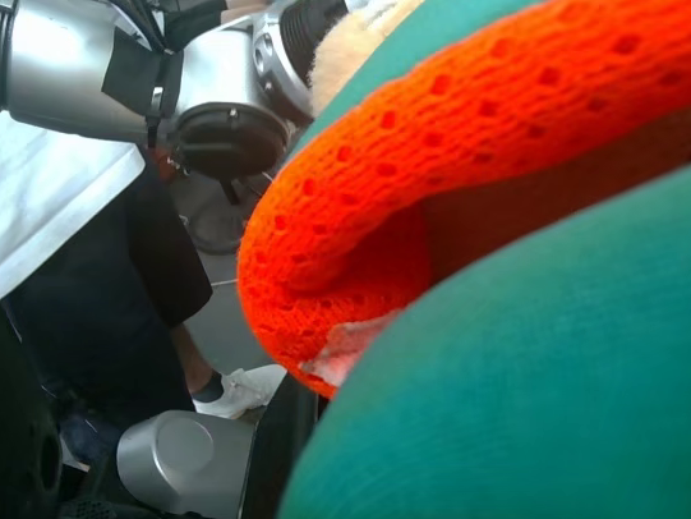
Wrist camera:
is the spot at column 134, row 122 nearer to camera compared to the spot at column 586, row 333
no
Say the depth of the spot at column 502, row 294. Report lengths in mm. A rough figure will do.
Estimated at 56 millimeters.
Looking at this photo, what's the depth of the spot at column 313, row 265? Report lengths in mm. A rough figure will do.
Its depth is about 63 millimeters.
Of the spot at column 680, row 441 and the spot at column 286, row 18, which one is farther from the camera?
That would be the spot at column 286, row 18.
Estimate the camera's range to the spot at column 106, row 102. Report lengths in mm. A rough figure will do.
Estimated at 269 millimeters.
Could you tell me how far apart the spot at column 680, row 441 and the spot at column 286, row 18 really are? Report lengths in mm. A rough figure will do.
Around 259 millimeters.
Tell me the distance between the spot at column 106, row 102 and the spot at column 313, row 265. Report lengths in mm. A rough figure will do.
Roughly 255 millimeters.
